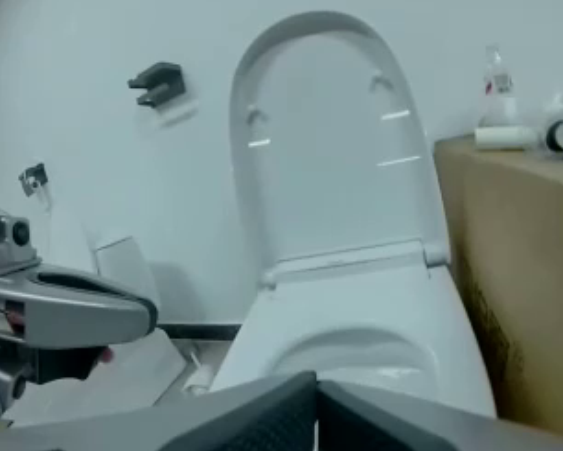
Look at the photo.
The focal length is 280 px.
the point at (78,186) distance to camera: 1.267 m.
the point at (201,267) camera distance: 1.113 m.
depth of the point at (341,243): 0.547 m.
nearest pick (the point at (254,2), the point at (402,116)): The point at (402,116).
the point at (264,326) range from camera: 0.458 m.
